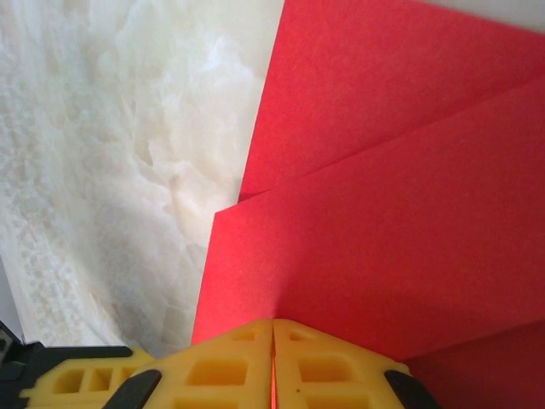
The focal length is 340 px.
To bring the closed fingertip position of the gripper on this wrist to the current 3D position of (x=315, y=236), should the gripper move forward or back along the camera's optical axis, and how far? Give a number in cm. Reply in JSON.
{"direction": "back", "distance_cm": 1.8}

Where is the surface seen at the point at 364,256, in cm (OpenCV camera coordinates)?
(1.9, 1.0, 6.8)

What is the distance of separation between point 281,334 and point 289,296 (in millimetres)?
10

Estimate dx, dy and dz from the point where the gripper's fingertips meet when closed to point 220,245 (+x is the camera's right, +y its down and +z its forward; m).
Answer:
(-0.016, -0.024, 0.007)

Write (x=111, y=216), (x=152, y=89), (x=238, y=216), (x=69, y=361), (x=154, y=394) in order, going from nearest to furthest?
(x=154, y=394) < (x=238, y=216) < (x=152, y=89) < (x=69, y=361) < (x=111, y=216)

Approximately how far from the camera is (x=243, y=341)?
0.250 ft

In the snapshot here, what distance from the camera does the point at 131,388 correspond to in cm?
5.8

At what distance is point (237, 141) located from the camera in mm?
93

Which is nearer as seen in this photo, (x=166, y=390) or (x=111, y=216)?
(x=166, y=390)

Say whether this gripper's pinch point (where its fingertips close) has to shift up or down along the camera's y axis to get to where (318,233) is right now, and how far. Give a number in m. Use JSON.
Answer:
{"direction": "up", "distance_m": 0.030}

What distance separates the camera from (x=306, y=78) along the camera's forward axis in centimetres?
6.9

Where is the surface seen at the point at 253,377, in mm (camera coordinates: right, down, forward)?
(-4, 31, 62)

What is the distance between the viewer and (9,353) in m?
0.152

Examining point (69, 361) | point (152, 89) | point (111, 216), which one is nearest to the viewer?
point (152, 89)

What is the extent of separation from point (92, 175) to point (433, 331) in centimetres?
17.1

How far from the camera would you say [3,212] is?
1.353 feet

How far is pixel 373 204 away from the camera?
64mm

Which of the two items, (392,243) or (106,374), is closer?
(392,243)

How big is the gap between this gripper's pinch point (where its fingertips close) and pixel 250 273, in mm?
18

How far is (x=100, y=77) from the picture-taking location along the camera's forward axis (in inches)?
5.49

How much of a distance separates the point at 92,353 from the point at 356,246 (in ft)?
0.434

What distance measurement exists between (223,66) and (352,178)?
0.049 meters

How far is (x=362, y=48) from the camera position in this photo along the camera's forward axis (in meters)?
0.060

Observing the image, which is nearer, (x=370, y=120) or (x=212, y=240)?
(x=370, y=120)

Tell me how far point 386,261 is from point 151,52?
99mm

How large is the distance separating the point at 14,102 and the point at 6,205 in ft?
0.648

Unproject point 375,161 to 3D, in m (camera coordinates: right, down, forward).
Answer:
(0.019, -0.009, 0.062)
